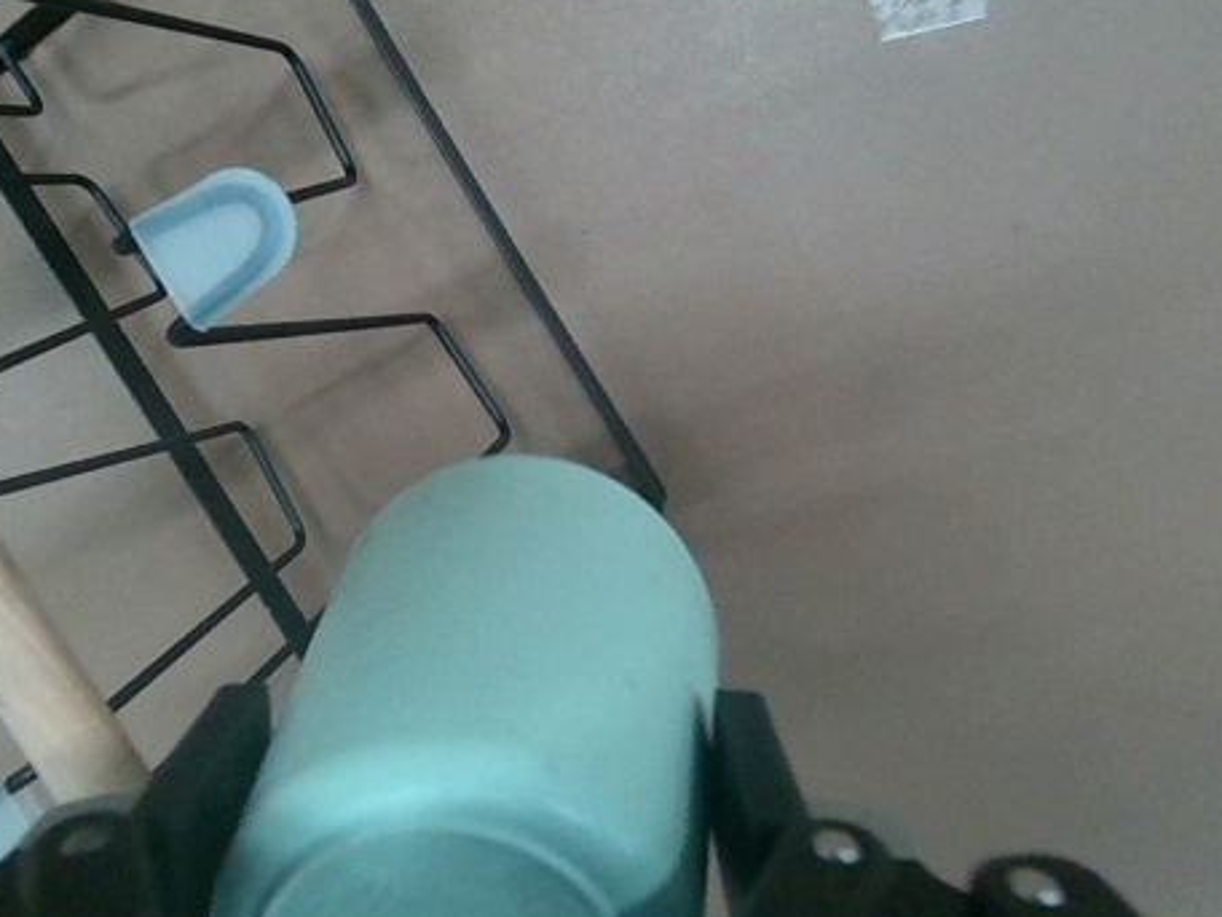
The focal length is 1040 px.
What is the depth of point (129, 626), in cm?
36.0
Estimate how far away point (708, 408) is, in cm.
31.1
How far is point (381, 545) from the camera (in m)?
0.174
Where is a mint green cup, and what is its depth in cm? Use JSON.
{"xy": [472, 816], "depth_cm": 11.2}
